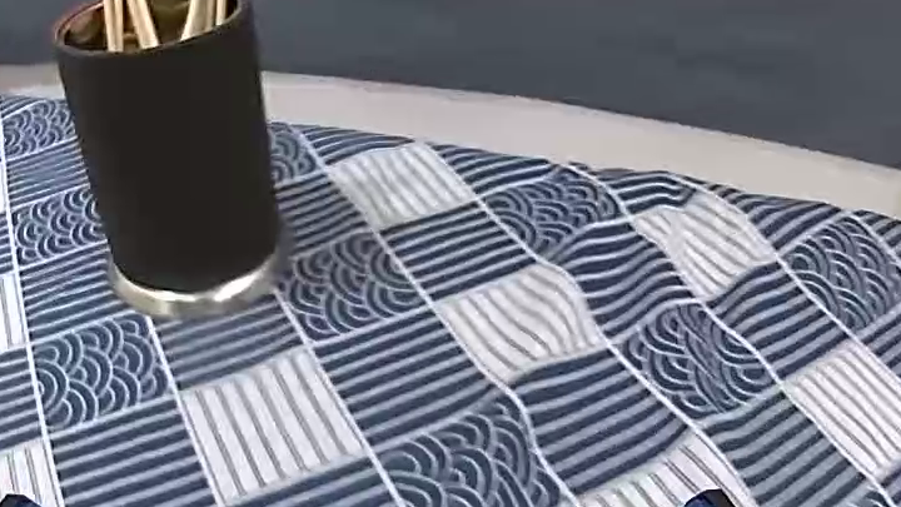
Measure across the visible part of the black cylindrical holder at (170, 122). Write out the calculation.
True size ≈ 9.9 cm
Edge pixels: (87, 168), (269, 141)
Size in pixels = √((269 - 87)² + (168 - 141)²) = 184 px
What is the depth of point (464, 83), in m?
0.584
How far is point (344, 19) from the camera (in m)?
0.580
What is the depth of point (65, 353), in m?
0.420
